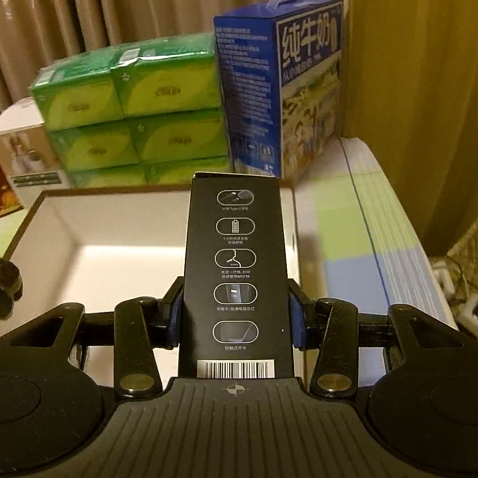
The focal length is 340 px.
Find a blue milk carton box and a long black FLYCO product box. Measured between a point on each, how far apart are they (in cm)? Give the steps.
Blue milk carton box: at (280, 82), depth ≈ 39.2 cm
Long black FLYCO product box: at (236, 253), depth ≈ 12.8 cm
Gap across the image ≈ 17.9 cm
Depth gap = 39.2 - 12.8 = 26.4 cm
Distance = √(gap across the image² + depth gap²) = √(17.9² + 26.4²) = 31.9 cm
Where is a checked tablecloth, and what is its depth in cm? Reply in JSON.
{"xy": [362, 217], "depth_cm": 47.7}
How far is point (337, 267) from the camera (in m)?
0.419
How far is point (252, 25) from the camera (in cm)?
35.2
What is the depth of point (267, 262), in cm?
12.6
